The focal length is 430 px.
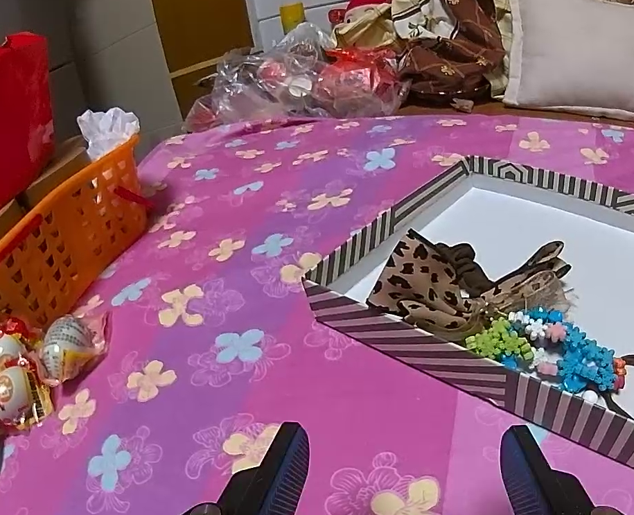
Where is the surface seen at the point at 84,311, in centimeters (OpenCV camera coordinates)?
(-24.6, 4.4, 40.0)

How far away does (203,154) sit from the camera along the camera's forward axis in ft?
2.18

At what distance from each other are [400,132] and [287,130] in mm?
225

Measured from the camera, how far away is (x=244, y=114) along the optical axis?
802 millimetres

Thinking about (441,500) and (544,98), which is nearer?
(441,500)

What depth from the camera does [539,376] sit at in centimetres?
20.4

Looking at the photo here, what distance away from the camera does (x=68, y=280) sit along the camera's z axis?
0.41 m

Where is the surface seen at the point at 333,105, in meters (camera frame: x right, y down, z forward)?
(0.023, -0.305, 0.818)

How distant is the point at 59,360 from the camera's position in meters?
0.29

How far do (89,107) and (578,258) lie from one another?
174.5cm

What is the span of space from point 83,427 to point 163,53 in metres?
1.34

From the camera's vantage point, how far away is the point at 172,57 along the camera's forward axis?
1256 mm

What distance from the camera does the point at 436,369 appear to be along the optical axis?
0.731 ft

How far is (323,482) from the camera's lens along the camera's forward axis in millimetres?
192

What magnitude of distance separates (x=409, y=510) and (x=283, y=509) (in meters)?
0.11

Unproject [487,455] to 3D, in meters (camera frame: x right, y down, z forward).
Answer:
(0.081, 0.096, 0.179)

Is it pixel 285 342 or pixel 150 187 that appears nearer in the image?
pixel 285 342

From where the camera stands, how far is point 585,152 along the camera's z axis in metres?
0.44

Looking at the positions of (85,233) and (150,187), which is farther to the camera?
(150,187)

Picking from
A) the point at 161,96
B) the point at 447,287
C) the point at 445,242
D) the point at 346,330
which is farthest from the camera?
the point at 161,96

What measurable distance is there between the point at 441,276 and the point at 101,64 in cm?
165.6

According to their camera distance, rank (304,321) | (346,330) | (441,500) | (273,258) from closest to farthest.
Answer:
(441,500) → (346,330) → (304,321) → (273,258)

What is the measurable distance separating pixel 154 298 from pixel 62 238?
0.14 meters
